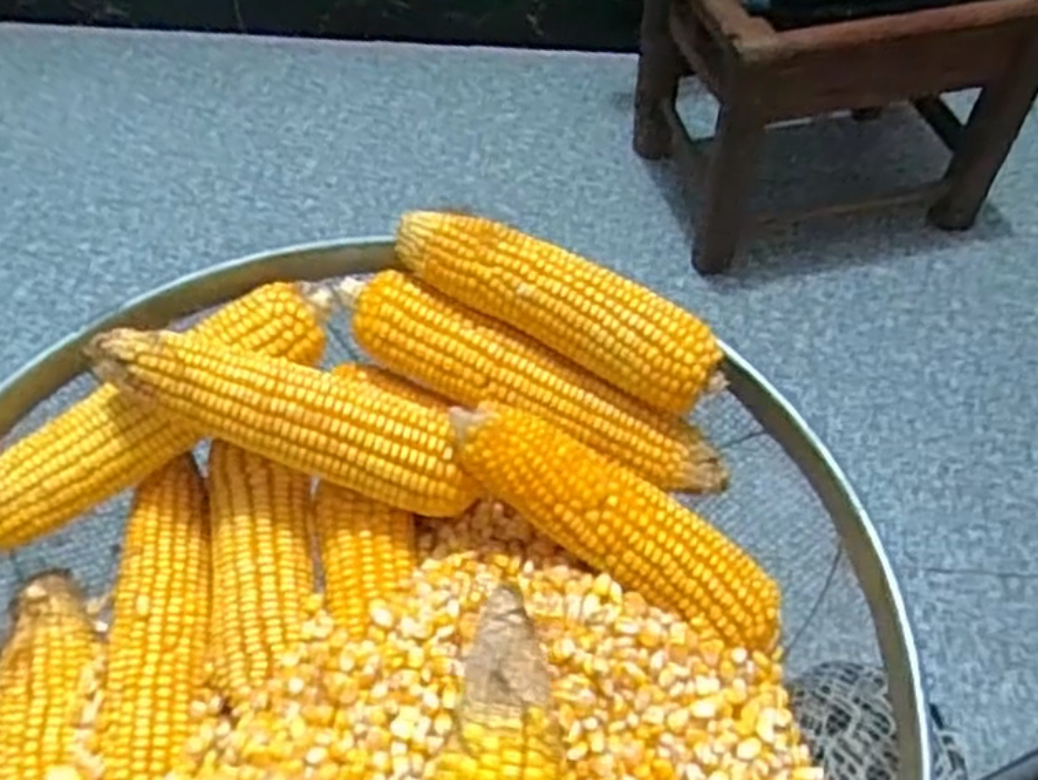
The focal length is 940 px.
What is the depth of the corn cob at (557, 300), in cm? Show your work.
Edges: (401, 216), (715, 385)
True size ≈ 20.0 cm
Apparent size = √((715 − 401)² + (385 − 216)²) = 357 px
Distance from the camera = focal length × true size ÷ apparent size = 940 × 20.0 ÷ 357 = 52.7 cm
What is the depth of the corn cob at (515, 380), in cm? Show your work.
Edges: (341, 284), (724, 488)
True size ≈ 24.8 cm
Apparent size = √((724 − 341)² + (488 − 284)²) = 434 px
Distance from the camera = focal length × true size ÷ apparent size = 940 × 24.8 ÷ 434 = 53.7 cm
